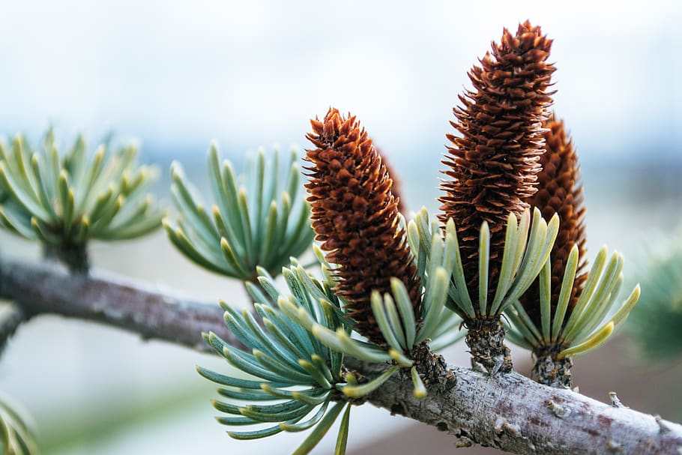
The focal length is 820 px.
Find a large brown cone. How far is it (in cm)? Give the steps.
Pixel: (497, 145)
Edges: (477, 315), (526, 21)
Span in the image = sqrt((526 - 477)^2 + (315 - 21)^2) = 298 px
Real span ≈ 4.2 cm
Distance from the camera = focal length * real span / span in the image = 820 * 4.2 / 298 = 11.6 cm
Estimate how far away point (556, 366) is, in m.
0.13
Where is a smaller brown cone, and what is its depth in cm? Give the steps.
Pixel: (569, 235)
Edges: (553, 386), (562, 121)
Span in the image = sqrt((562 - 553)^2 + (386 - 121)^2) = 265 px
Real span ≈ 4.1 cm
Distance from the camera = focal length * real span / span in the image = 820 * 4.1 / 265 = 12.7 cm
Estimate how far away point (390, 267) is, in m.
0.12
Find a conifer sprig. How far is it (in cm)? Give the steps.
Pixel: (243, 217)
Edges: (165, 227), (309, 206)
Span in the image = sqrt((309 - 165)^2 + (227 - 206)^2) = 146 px
Real span ≈ 2.7 cm
Distance from the camera = focal length * real span / span in the image = 820 * 2.7 / 146 = 15.2 cm
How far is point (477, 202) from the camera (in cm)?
11.8
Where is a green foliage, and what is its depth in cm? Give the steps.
Pixel: (511, 267)
Edges: (418, 267), (548, 254)
Span in the image = sqrt((548 - 418)^2 + (267 - 254)^2) = 131 px
Real span ≈ 1.8 cm
Distance from the camera = focal length * real span / span in the image = 820 * 1.8 / 131 = 11.3 cm
